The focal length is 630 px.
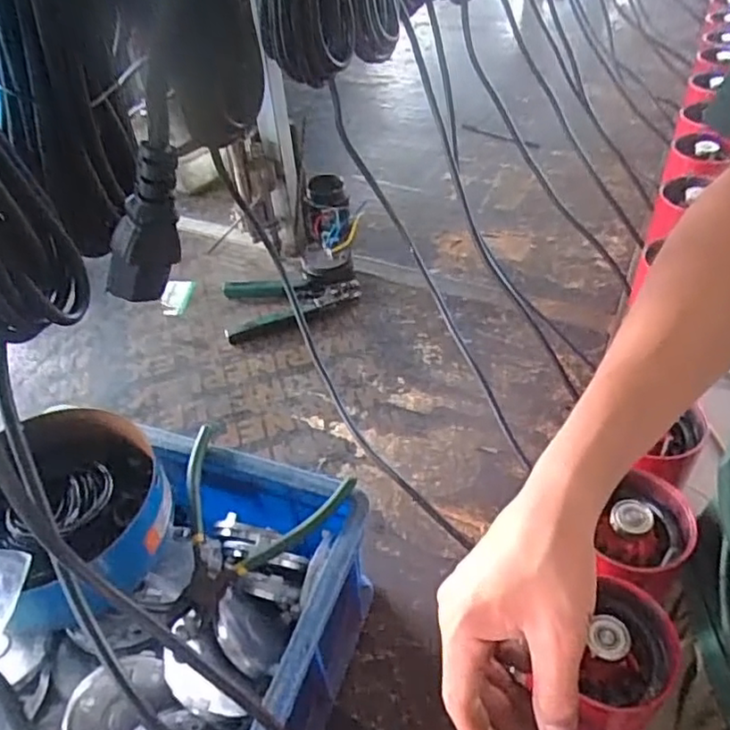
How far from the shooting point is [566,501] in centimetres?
32.5

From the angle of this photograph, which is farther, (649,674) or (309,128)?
(309,128)

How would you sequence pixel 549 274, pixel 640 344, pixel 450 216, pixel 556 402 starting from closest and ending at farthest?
pixel 640 344 < pixel 556 402 < pixel 549 274 < pixel 450 216

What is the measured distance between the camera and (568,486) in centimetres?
32.7

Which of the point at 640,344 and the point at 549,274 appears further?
the point at 549,274

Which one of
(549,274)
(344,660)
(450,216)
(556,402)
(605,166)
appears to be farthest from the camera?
(605,166)

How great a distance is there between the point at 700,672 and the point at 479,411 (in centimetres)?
34.2

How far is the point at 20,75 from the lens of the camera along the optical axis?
29.0 cm

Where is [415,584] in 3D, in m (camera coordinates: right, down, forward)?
(0.045, 0.198, 0.566)

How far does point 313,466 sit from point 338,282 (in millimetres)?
292

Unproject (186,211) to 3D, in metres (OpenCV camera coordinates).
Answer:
(-0.295, -0.253, 1.043)

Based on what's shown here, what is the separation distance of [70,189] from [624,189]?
91.6cm

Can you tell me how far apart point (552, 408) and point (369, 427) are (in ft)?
0.68

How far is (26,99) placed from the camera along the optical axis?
0.976ft

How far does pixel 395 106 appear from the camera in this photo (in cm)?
133.6

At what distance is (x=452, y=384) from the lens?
2.416 feet

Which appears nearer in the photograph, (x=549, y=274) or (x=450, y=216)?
(x=549, y=274)

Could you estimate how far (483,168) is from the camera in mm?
1114

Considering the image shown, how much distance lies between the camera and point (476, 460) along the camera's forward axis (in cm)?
65.7

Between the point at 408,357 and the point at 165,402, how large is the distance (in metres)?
0.29

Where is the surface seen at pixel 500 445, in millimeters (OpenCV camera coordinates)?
(144, 86, 669)

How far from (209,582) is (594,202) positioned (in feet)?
2.81

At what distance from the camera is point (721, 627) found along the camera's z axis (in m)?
0.38
